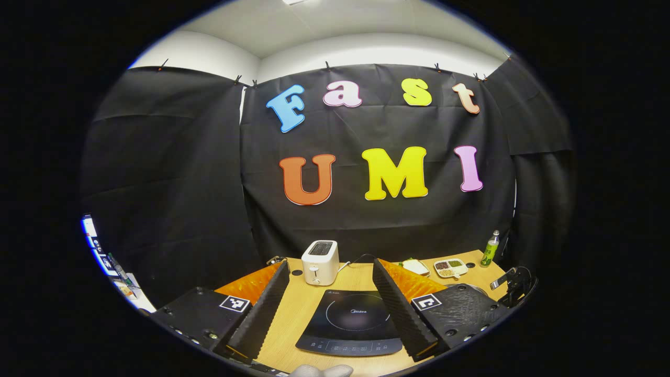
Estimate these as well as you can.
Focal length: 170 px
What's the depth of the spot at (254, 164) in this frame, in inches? Approximately 37.0 inches
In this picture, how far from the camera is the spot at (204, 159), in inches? Approximately 26.4 inches
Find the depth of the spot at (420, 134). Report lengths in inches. Approximately 30.9 inches
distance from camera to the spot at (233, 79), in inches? Approximately 29.8 inches
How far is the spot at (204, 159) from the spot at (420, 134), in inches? Approximately 46.2 inches
